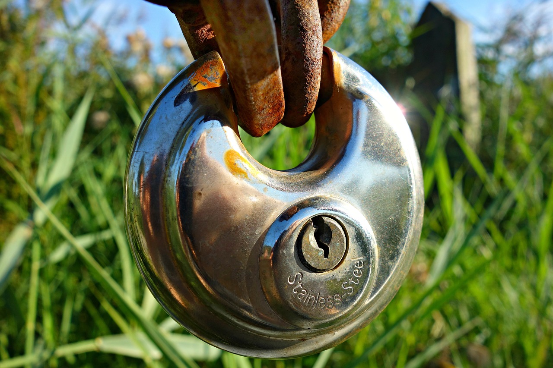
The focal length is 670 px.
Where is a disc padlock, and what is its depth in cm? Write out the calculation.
Pixel: (273, 218)
Edges: (125, 207), (421, 222)
Span in pixels = √((421 - 125)² + (222 - 207)²) = 296 px
True span ≈ 6.6 cm
Depth = focal length × true span / span in pixels = 670 × 6.6 / 296 = 14.9 cm
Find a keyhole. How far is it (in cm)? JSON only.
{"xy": [322, 234], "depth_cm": 15.4}
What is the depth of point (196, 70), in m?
0.145
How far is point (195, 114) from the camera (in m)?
0.143
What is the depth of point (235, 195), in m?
0.145
